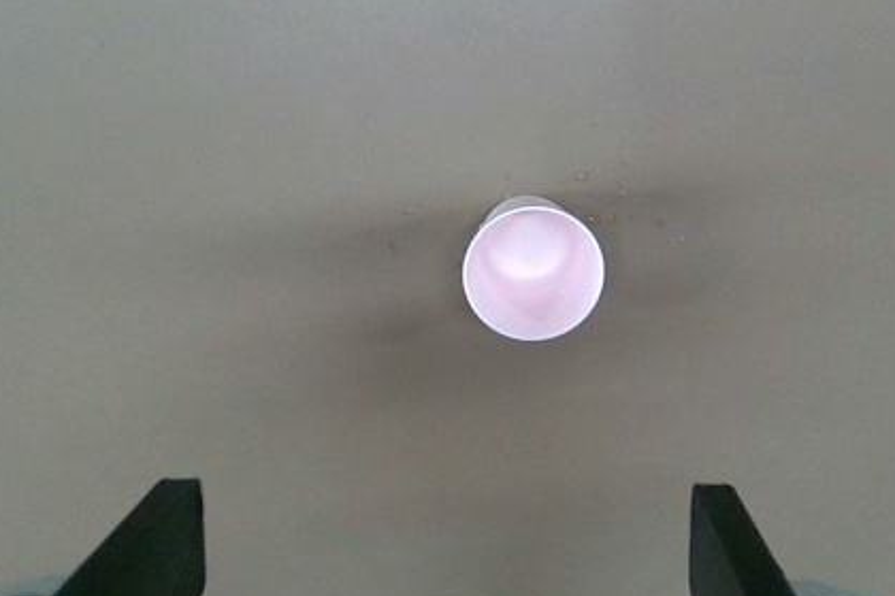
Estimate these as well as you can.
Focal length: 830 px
The pink cup is to the right of the end effector, true? Answer in JSON.
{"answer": true}
In the approach direction, what's the distance between the fingertips and the pink cup? (Unit: centimetres) Answer in JSON.
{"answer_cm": 36.5}
